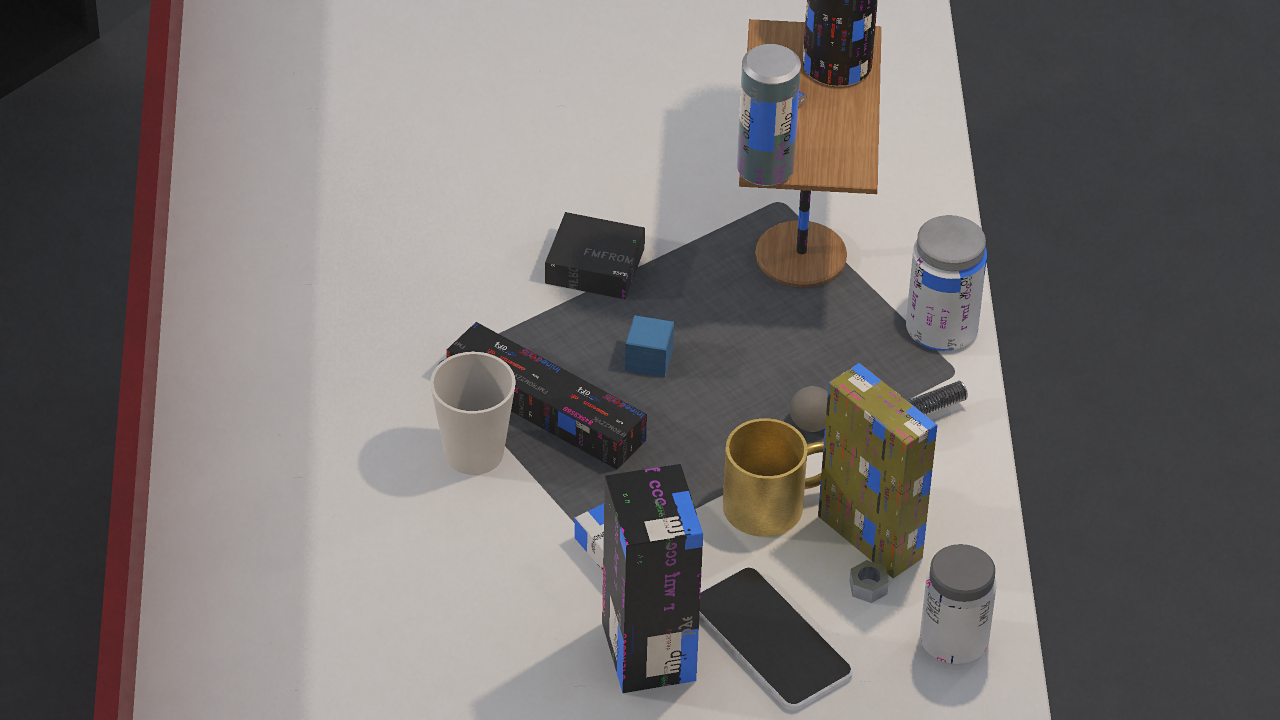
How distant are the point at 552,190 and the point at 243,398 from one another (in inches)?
16.02

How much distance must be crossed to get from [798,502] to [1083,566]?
1.000 metres

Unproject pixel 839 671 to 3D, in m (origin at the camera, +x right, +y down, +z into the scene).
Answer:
(0.176, 0.275, 3.348)

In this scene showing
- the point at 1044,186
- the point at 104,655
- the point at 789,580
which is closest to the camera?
the point at 104,655

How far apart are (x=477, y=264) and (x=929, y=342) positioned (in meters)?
0.449

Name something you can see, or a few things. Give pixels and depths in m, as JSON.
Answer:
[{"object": "box", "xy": [595, 255], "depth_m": 3.671}, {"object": "cup", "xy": [473, 409], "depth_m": 3.528}]

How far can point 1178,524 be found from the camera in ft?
14.526

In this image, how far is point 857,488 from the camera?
3.405 m

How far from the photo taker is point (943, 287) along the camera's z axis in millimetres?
3564

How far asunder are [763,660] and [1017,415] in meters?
1.253

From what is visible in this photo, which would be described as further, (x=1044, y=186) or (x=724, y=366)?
(x=1044, y=186)

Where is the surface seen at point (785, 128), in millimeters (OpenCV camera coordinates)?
(132, -210, 3439)

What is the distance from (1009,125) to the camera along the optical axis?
489.8 centimetres

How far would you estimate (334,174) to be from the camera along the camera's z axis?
3788mm

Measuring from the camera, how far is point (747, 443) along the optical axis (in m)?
3.474

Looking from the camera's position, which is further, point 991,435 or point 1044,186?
point 1044,186

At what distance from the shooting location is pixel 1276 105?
493.5cm

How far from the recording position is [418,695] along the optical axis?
333.0 centimetres
